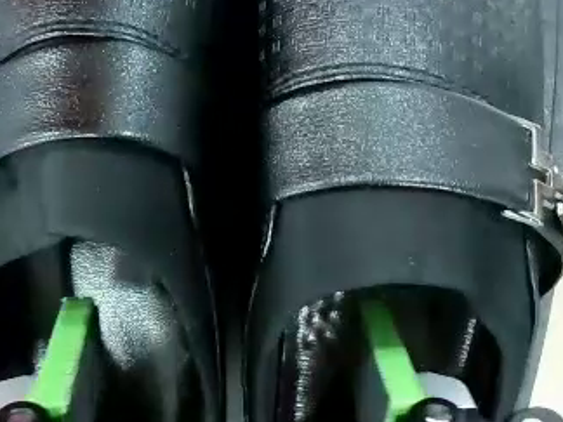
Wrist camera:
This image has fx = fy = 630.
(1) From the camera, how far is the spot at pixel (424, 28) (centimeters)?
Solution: The distance from the camera to the spot at pixel (424, 28) is 12.6 centimeters.
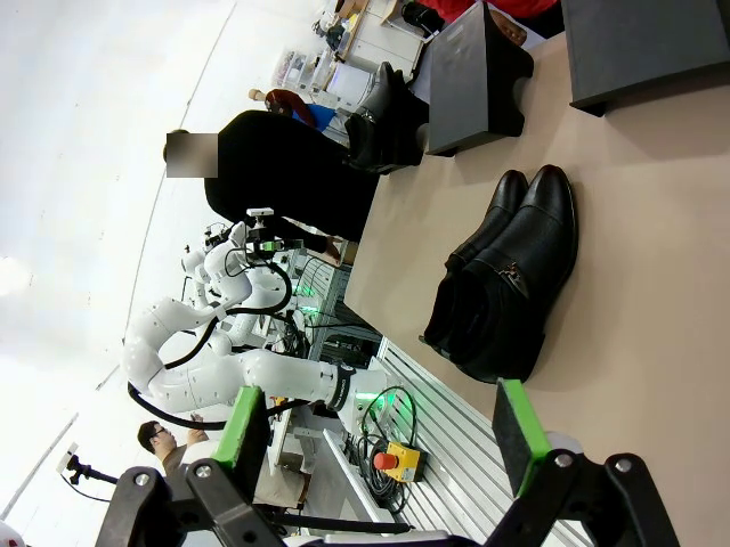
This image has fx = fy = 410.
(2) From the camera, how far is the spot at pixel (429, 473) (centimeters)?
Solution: The distance from the camera to the spot at pixel (429, 473) is 81.1 centimeters.
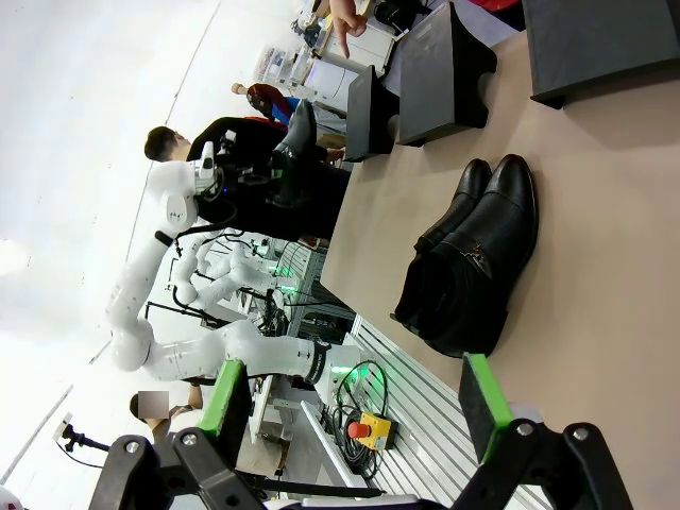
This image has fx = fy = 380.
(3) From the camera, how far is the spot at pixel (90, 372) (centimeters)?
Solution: The distance from the camera to the spot at pixel (90, 372) is 326.6 centimeters.
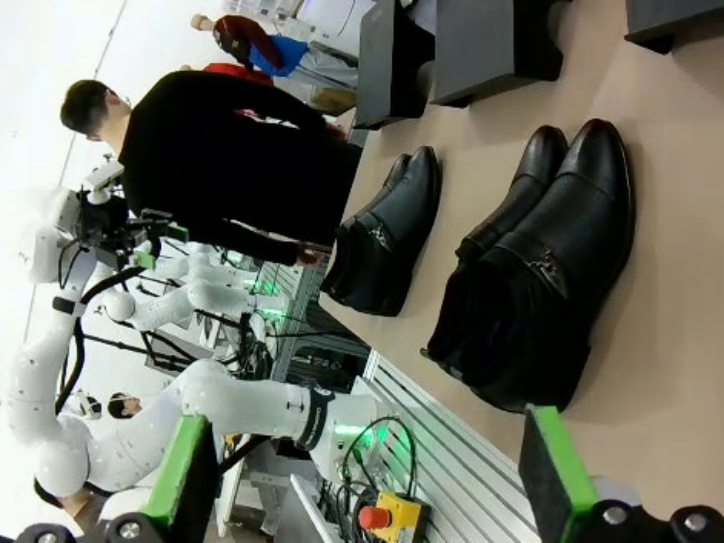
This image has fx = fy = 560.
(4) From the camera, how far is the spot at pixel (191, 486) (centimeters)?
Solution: The distance from the camera to the spot at pixel (191, 486) is 12.0 centimeters.
